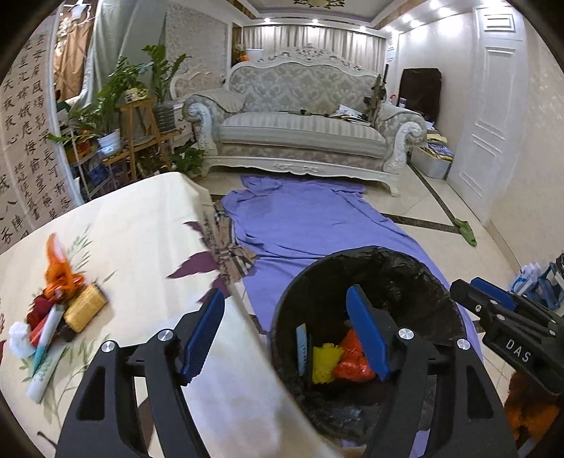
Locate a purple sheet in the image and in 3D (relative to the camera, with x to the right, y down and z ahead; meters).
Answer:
(310, 225), at (0.147, -0.065, 1.241)

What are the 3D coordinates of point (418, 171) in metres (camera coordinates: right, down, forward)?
(1.588, -0.780, 2.140)

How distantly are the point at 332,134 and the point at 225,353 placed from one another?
1.503 m

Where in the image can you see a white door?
[494,105]

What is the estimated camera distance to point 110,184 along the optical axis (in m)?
1.165

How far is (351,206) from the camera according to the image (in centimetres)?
141.5

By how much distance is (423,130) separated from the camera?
1.242m

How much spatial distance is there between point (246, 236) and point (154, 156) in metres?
0.881

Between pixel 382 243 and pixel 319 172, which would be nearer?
pixel 382 243

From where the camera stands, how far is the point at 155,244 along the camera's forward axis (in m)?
0.212

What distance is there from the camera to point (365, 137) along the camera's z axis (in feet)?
4.383

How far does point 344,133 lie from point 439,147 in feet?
5.209

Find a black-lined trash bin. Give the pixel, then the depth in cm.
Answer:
[437,303], 26.1 cm

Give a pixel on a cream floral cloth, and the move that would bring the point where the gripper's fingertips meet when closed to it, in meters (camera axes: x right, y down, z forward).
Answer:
(140,229), offset (-0.182, -0.045, 0.100)

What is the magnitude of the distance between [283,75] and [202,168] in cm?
118.9

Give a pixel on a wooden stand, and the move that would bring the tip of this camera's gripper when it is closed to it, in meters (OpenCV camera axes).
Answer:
[137,134], offset (-0.981, -0.718, 0.939)

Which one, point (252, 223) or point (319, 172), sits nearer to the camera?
point (252, 223)

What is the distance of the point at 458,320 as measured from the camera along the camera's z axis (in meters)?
0.217

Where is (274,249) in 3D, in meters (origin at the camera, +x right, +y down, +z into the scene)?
(-0.052, 0.065, 1.079)

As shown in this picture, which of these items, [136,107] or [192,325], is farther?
[136,107]

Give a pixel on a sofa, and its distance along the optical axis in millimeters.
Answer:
(302,130), 1368 millimeters

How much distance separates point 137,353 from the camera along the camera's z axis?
61 millimetres

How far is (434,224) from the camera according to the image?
135.4cm
